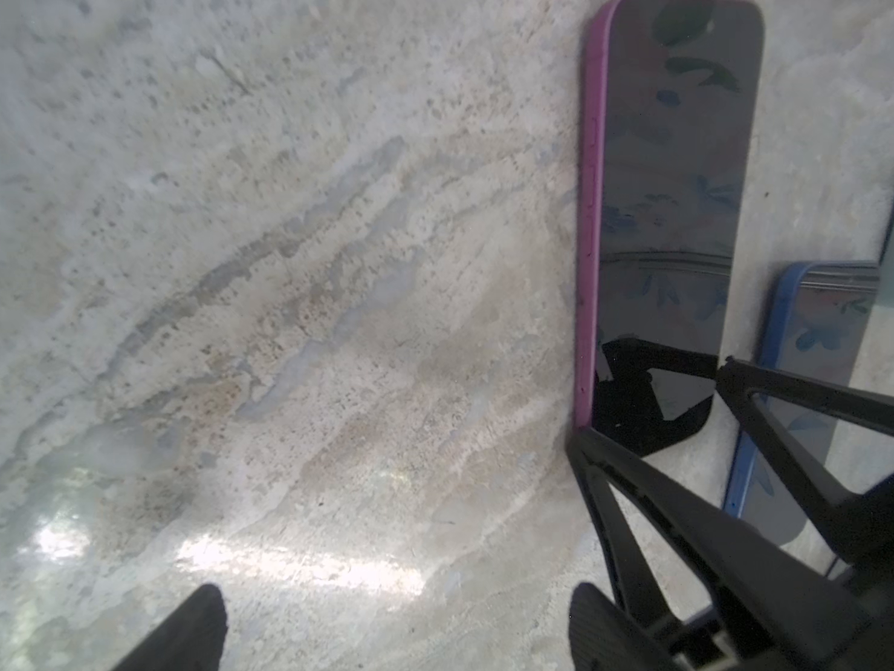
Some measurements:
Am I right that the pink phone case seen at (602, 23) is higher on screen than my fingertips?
Yes.
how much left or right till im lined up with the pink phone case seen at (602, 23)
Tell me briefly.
For the pink phone case seen at (602, 23): 2.4 inches right.
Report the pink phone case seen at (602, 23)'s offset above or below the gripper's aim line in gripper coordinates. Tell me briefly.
Move 4.7 inches up.
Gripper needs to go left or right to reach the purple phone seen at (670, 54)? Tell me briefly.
Right, judging by the image.
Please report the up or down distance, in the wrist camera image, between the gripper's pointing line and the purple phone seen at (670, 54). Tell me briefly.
Estimate: 4.5 inches up.
